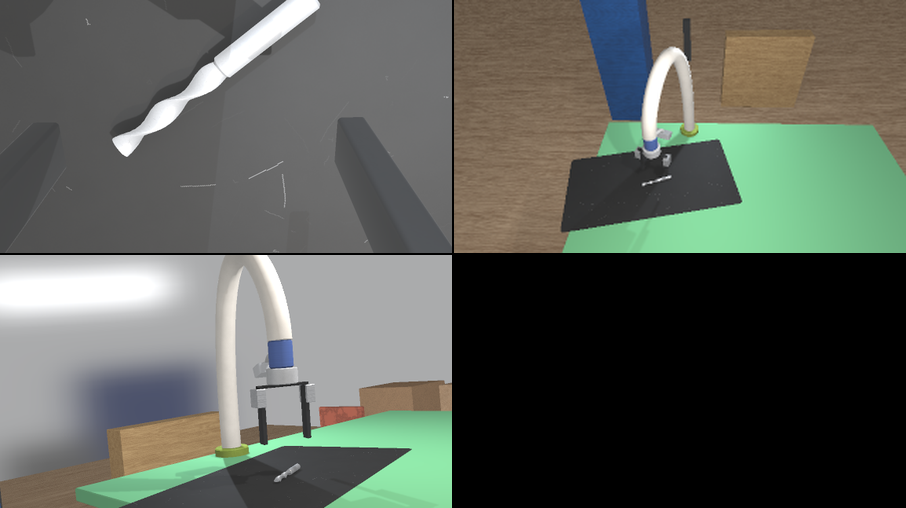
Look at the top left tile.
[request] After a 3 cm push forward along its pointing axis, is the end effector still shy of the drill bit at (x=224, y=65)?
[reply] yes
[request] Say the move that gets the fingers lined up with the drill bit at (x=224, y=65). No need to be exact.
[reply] Jog 1 cm right and 1 cm up.
